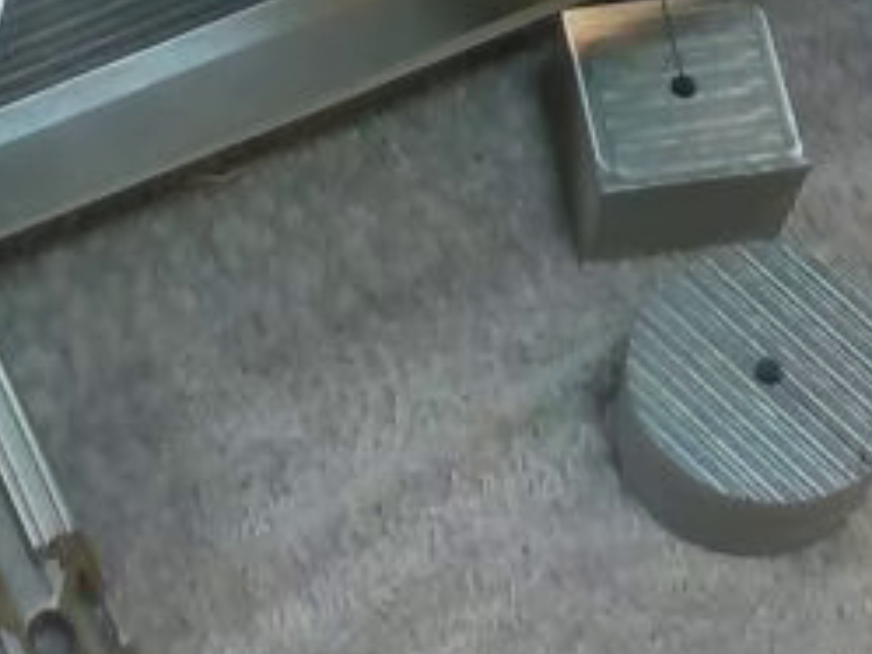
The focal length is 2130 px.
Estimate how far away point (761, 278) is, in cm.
37.7
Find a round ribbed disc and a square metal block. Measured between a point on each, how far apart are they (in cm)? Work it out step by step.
Round ribbed disc: at (761, 396), depth: about 36.8 cm
Square metal block: at (677, 124), depth: about 39.1 cm
Difference across the image: about 5.0 cm
Depth difference = 39.1 - 36.8 = 2.3 cm
Straight-line distance = sqrt(difference across the image^2 + depth difference^2) = sqrt(5.0^2 + 2.3^2) = 5.5 cm
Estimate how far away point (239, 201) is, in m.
0.415
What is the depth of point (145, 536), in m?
0.386
